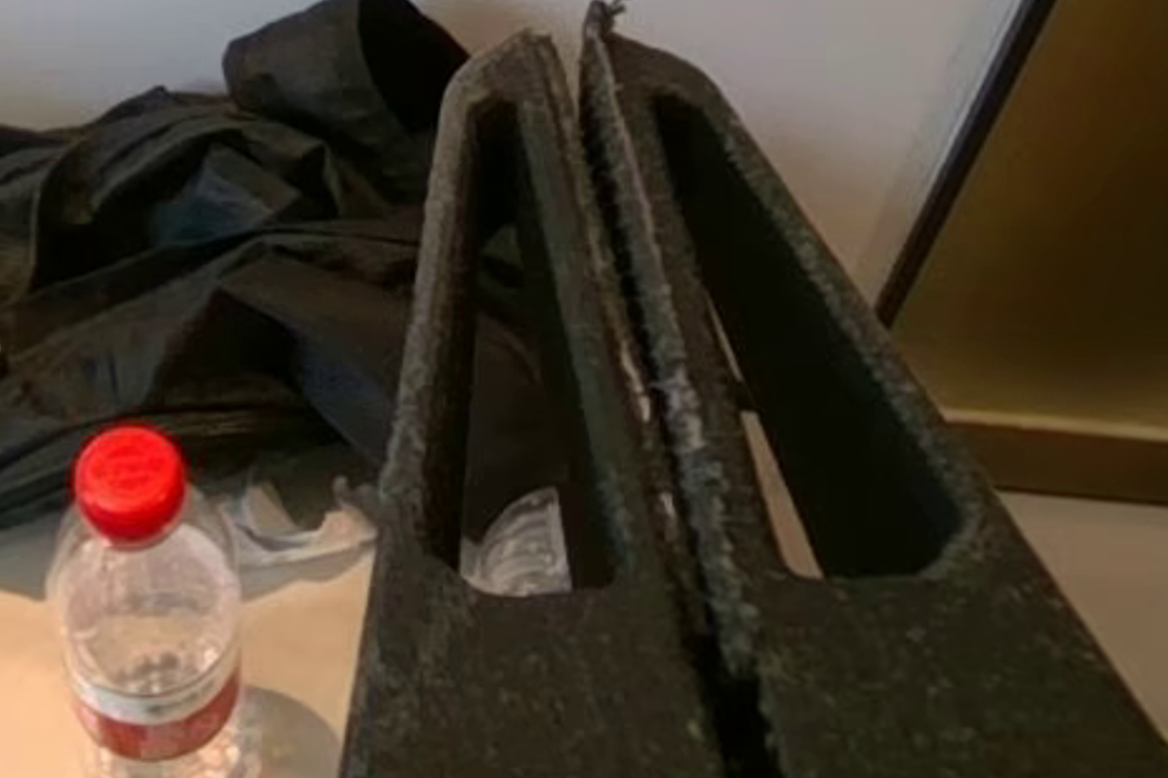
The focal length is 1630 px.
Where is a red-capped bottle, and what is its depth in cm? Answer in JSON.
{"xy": [147, 587], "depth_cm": 49.5}
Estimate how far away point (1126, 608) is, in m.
1.20
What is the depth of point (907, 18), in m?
0.72
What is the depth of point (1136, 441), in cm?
102.6
